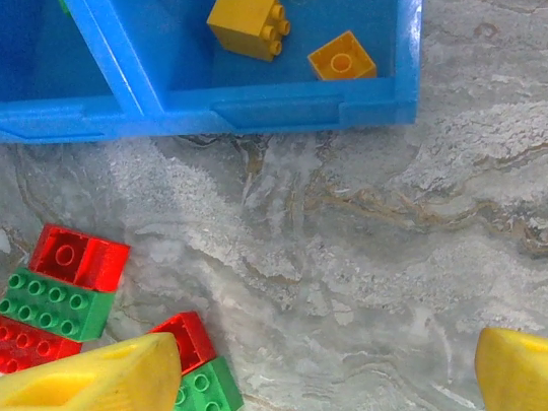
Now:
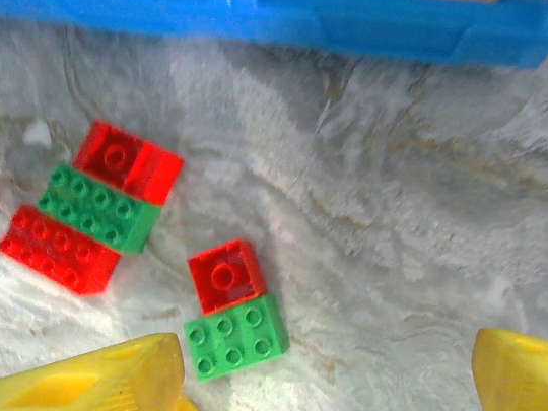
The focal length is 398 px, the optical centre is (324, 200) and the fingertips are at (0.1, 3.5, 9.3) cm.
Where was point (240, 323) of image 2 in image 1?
[191, 390]
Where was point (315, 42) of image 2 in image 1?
[224, 129]
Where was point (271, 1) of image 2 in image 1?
[176, 105]
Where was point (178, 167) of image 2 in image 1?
[125, 254]
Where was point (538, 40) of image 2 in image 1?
[400, 104]
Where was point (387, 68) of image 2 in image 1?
[296, 137]
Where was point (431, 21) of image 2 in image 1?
[312, 101]
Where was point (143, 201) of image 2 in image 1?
[95, 291]
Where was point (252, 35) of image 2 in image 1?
[169, 131]
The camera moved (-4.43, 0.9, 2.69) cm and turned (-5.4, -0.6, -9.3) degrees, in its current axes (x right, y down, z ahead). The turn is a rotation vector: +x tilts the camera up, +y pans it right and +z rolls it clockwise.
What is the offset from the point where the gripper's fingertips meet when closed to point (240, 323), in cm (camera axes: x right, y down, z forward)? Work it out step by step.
Match in image 1: (191, 390)
Lens distortion: small
Corrected for the turn = (191, 390) rotated by (5.4, 0.6, 9.3) degrees = (176, 323)
Parallax in x = 176 - 240 = -64 px
Pixels from centre = 176 - 324 = -148 px
Depth = (focal length · move right - pixels from centre · move ahead) / parallax = (398 · (-4.43) - (-148) · 2.69) / (-64) = (-1763.14 - (-398.12)) / (-64) = -1365.02 / (-64) = 21.3 cm
Right of the camera = (x - centre x) · depth / focal length = (240 - 324) · 21.3 / 398 = -4.5 cm
Down from the camera = (y - centre y) · depth / focal length = (323 - 200) · 21.3 / 398 = 6.6 cm
From the fingertips = (right, down, depth) - fingertips = (-4.5, 6.6, 21.3) - (0.1, 3.5, 9.3) = (-4.6, 3.1, 12.0) cm
Between the fingers? no
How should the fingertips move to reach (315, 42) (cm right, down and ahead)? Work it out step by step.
Match in image 1: (224, 129)
Lens distortion: small
Corrected for the turn = (224, 129) rotated by (5.4, 0.6, 9.3) degrees = (242, 75)
Parallax in x = 242 - 315 = -73 px
Pixels from centre = 242 - 324 = -82 px
Depth = (focal length · move right - pixels from centre · move ahead) / parallax = (398 · (-4.43) - (-82) · 2.69) / (-73) = (-1763.14 - (-220.58)) / (-73) = -1542.56 / (-73) = 21.1 cm
Right of the camera = (x - centre x) · depth / focal length = (315 - 324) · 21.1 / 398 = -0.5 cm
Down from the camera = (y - centre y) · depth / focal length = (42 - 200) · 21.1 / 398 = -8.4 cm
From the fingertips = (right, down, depth) - fingertips = (-0.5, -8.4, 21.1) - (0.1, 3.5, 9.3) = (-0.6, -11.9, 11.8) cm
Between the fingers? no
